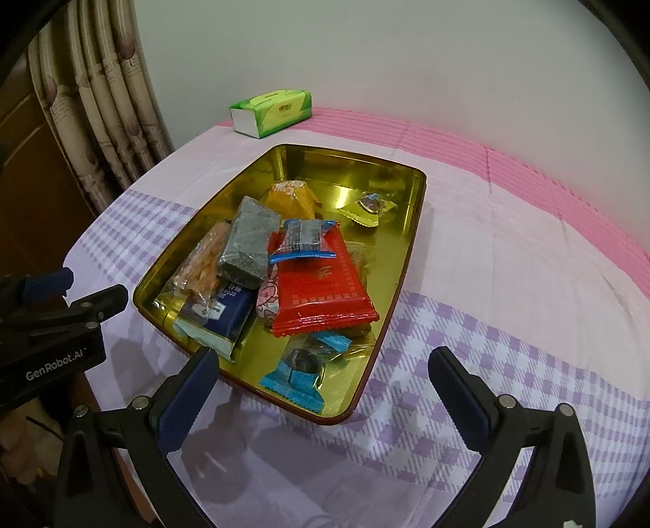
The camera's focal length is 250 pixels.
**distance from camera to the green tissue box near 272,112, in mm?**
About 371 mm.

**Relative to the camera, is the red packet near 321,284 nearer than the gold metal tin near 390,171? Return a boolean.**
True

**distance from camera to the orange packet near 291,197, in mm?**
About 231 mm.

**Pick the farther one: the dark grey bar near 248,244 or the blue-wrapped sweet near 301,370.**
The dark grey bar.

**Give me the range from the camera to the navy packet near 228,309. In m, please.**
About 0.179 m.

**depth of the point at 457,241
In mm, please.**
About 233 mm.

